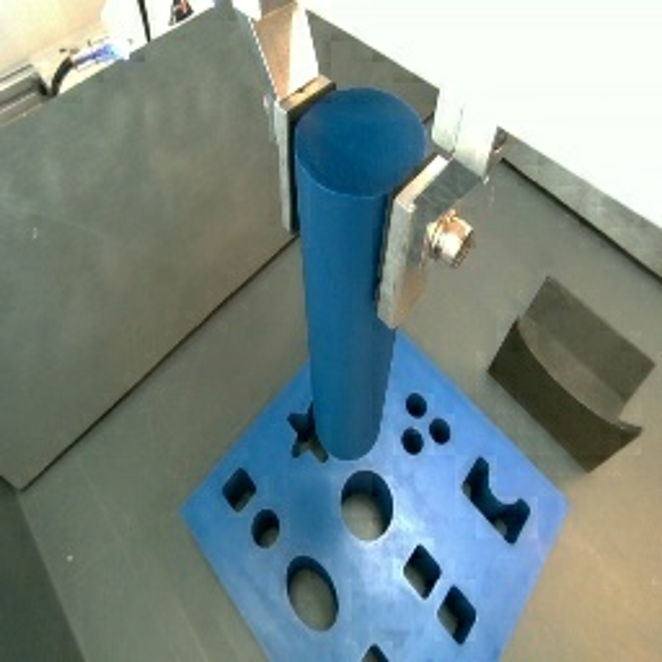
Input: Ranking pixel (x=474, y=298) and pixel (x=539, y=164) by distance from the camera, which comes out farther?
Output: Comparing pixel (x=539, y=164) and pixel (x=474, y=298), the more distant object is pixel (x=539, y=164).
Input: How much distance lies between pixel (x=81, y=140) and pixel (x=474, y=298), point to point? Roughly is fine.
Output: Straight-line distance, pixel (x=81, y=140) to pixel (x=474, y=298): 42 cm.
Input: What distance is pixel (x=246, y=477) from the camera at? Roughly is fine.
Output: The camera is separated from pixel (x=246, y=477) by 35 cm.
